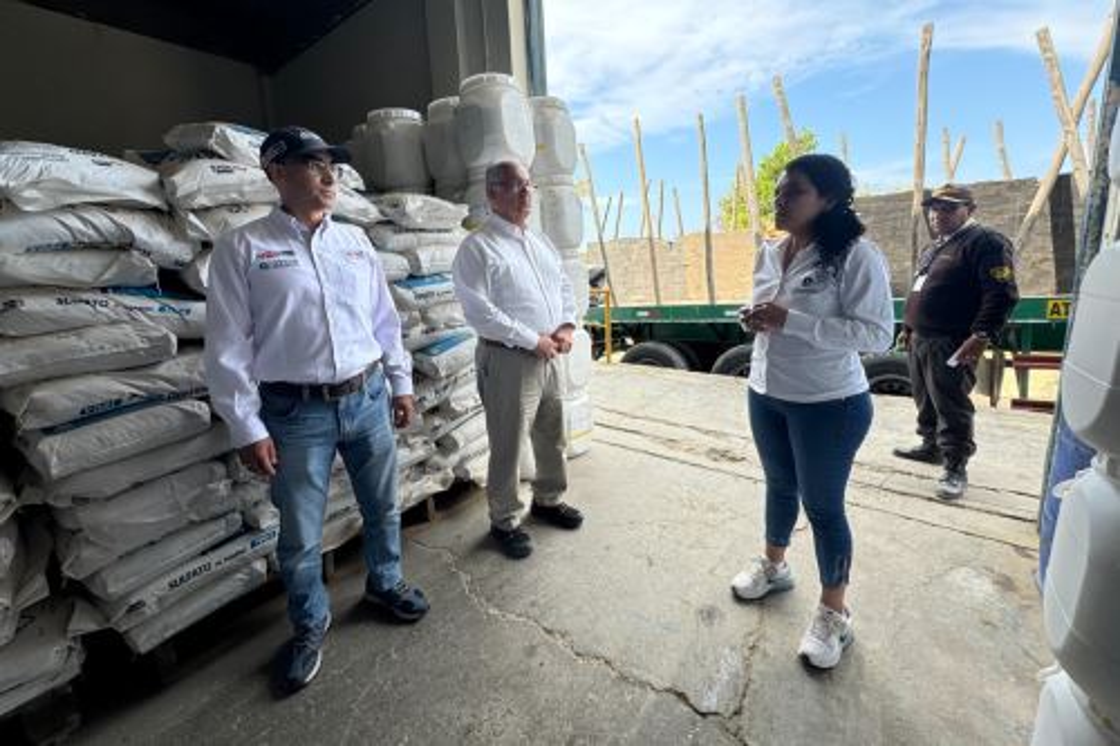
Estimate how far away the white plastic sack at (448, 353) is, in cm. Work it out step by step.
Edge pixels: (413, 365), (476, 341)
Actual span: about 29.0 cm
Span in the image = sqrt((476 - 413)^2 + (365 - 341)^2) = 67 px
Focal length: about 540 px
Distance from the camera = focal length * actual span / span in the image = 540 * 29.0 / 67 = 233.7 cm
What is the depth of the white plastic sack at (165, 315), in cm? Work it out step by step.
Edge pixels: (111, 295), (205, 306)
Actual span: about 28.6 cm
Span in the image = sqrt((205 - 111)^2 + (306 - 295)^2) = 95 px
Distance from the camera = focal length * actual span / span in the image = 540 * 28.6 / 95 = 162.6 cm
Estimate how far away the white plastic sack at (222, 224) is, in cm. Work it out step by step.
Edge pixels: (175, 219), (272, 208)
Actual span: about 31.1 cm
Span in the image = sqrt((272 - 175)^2 + (219 - 208)^2) = 98 px
Distance from the camera = focal length * actual span / span in the image = 540 * 31.1 / 98 = 171.4 cm
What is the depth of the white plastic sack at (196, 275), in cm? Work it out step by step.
Edge pixels: (206, 248), (200, 295)
Actual span: about 14.8 cm
Span in the image = sqrt((206 - 200)^2 + (295 - 248)^2) = 47 px
Distance from the camera = focal length * actual span / span in the image = 540 * 14.8 / 47 = 170.0 cm
